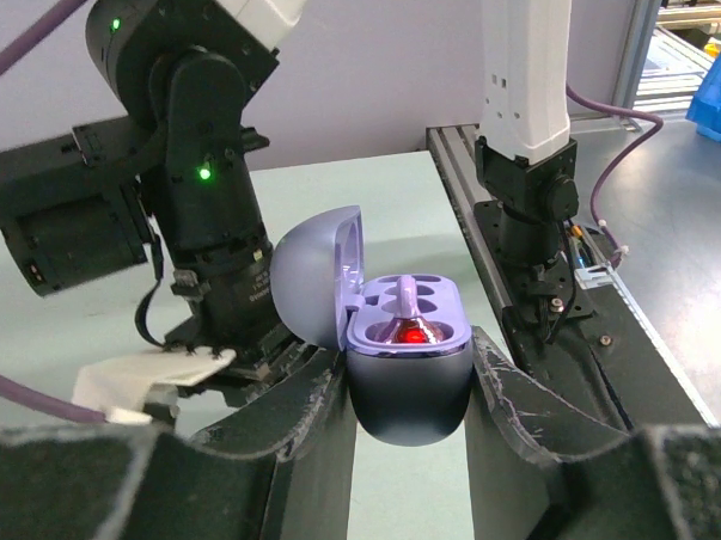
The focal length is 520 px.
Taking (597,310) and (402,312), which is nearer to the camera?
(402,312)

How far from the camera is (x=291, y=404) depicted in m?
0.092

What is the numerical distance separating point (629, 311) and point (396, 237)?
0.854 ft

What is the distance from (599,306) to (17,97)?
2.423 feet

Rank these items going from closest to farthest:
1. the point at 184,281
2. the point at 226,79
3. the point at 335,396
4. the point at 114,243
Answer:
the point at 335,396
the point at 226,79
the point at 114,243
the point at 184,281

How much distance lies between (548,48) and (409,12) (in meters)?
0.361

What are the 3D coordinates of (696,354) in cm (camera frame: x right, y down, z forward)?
(29.6, 7.5, 42.0)

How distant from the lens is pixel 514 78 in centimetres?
37.2

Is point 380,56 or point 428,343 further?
point 380,56

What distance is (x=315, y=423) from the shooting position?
0.086m

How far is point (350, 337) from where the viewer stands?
0.109 metres

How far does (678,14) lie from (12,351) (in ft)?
4.446

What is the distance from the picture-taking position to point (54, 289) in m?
0.269

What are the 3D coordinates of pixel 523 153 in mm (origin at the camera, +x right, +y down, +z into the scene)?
(133, -95, 409)

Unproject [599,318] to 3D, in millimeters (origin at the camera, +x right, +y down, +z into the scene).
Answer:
(225, 46, 461)

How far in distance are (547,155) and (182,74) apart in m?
0.292

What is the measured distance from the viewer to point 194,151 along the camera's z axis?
0.256 meters

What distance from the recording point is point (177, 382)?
0.277 m

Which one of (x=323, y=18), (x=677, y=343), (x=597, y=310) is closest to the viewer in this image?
(x=677, y=343)

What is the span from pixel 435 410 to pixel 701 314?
464 millimetres

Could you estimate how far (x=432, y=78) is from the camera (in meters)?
0.722

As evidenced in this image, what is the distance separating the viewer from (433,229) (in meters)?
0.594

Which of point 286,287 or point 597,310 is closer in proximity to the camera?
point 286,287
